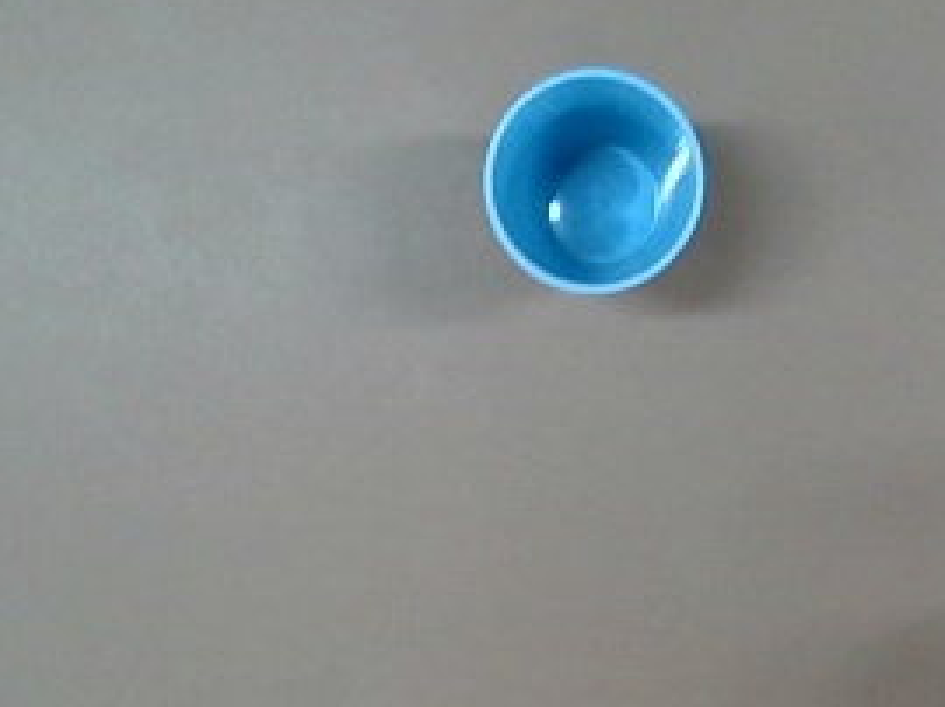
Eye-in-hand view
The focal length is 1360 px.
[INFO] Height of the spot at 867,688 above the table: 0 cm
